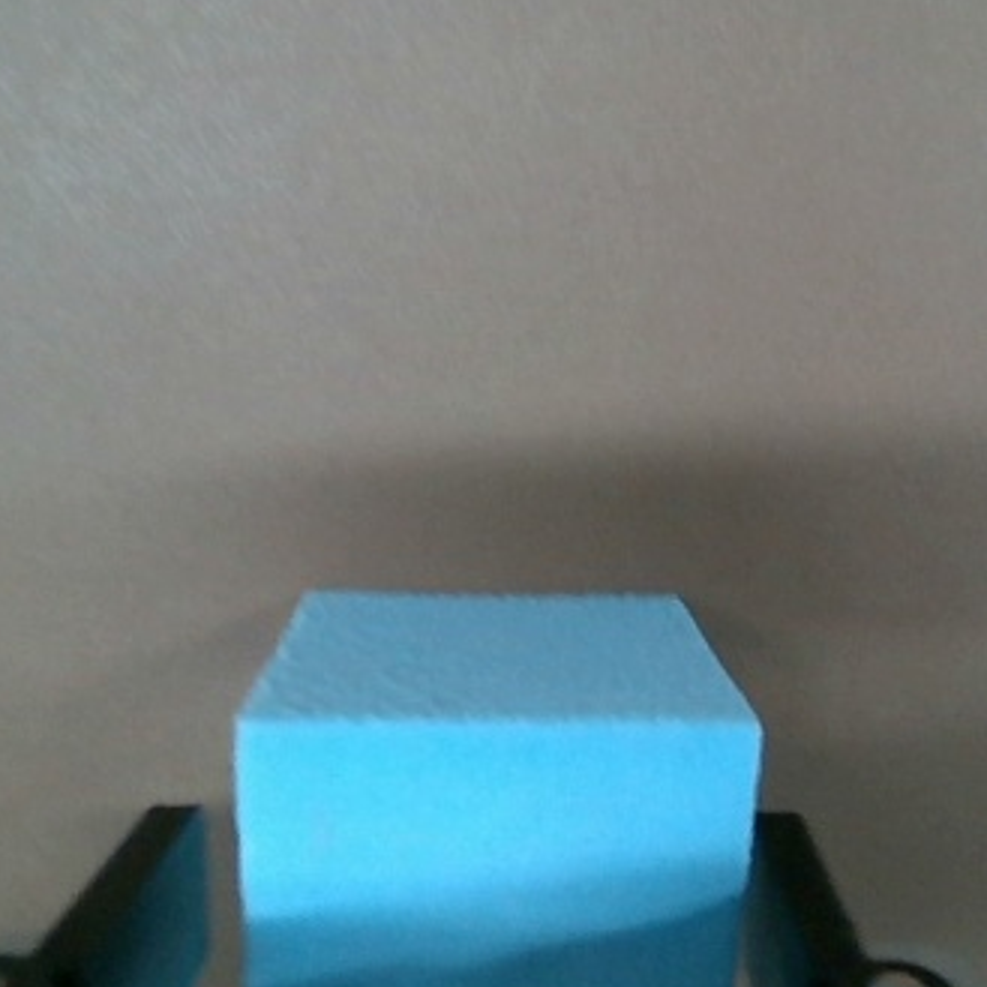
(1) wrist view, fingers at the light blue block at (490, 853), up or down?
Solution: up
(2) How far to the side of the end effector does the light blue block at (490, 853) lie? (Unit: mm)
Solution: right 4 mm
